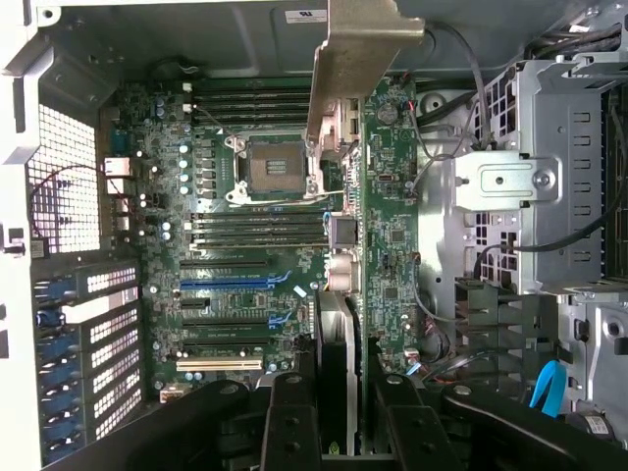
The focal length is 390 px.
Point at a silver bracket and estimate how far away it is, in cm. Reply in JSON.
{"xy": [496, 181], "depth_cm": 31.3}
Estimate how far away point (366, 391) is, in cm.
11.5
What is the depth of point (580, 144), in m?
0.317
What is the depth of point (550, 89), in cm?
30.3
